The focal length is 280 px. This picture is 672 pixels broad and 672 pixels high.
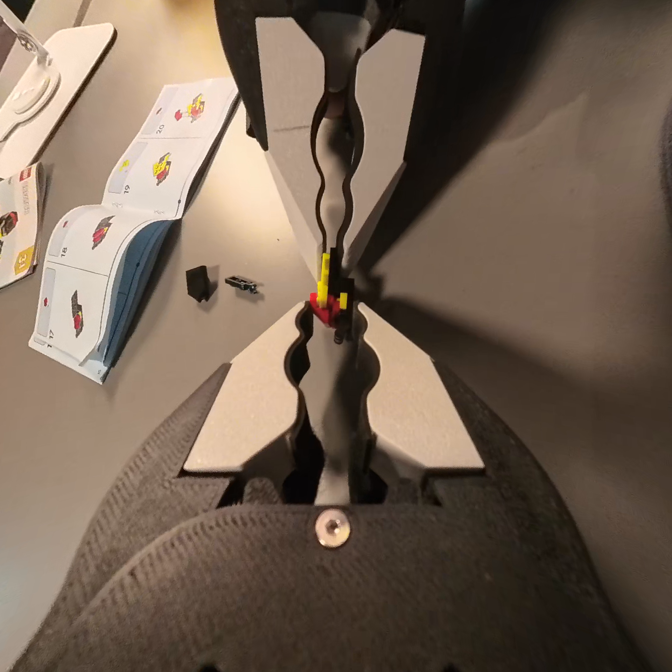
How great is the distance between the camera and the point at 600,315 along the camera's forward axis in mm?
120

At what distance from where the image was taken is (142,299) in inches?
8.18

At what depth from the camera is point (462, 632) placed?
0.129ft

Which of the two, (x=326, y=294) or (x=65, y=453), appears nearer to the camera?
(x=326, y=294)

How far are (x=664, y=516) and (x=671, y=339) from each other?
0.214 feet

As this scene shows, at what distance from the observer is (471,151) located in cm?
15.9

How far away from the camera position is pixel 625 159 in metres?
0.133

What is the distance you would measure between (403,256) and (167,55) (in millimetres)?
350

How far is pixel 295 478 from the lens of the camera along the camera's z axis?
140mm

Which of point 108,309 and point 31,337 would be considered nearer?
point 108,309

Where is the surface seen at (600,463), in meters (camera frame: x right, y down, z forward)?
(0.101, 0.049, 0.108)

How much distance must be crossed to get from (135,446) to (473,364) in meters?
0.201

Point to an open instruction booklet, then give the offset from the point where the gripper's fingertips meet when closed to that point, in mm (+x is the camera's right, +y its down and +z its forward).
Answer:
(120, 218), offset (-163, -74, 61)

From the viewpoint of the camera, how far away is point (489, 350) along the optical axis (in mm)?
130

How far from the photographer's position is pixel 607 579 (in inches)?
3.91

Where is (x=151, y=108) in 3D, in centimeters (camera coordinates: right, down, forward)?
(-17.8, -22.0, 27.2)

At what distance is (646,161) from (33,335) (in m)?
0.414

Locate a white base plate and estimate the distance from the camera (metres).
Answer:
(47, 83), 0.339 metres
